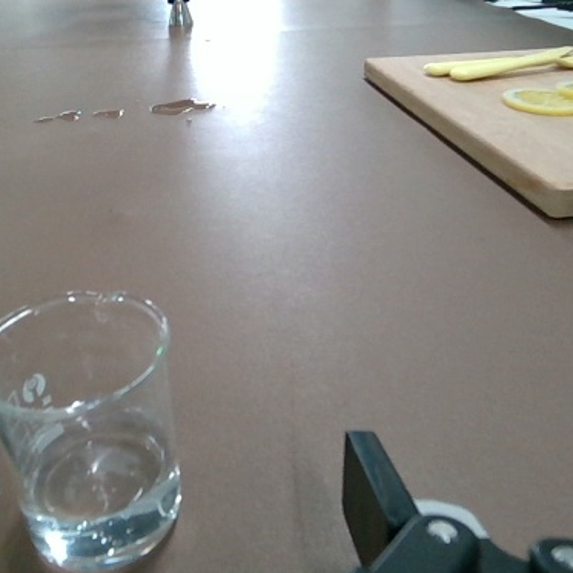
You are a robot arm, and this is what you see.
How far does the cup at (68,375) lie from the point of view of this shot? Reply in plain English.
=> Its depth is about 17.1 cm.
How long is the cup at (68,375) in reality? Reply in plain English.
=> Approximately 7.2 cm.
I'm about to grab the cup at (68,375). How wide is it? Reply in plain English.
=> Close to 4.6 cm.
